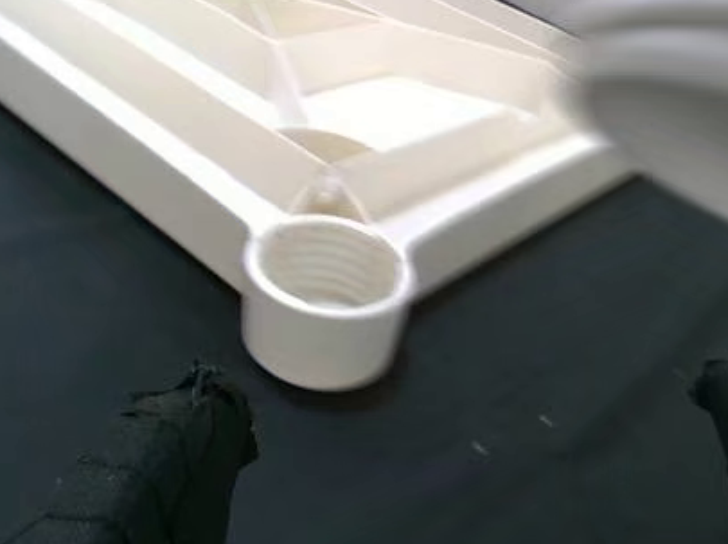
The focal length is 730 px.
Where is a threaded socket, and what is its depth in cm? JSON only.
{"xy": [324, 288], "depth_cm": 24.2}
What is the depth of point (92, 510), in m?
0.06
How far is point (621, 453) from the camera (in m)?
0.23
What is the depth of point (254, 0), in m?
0.43
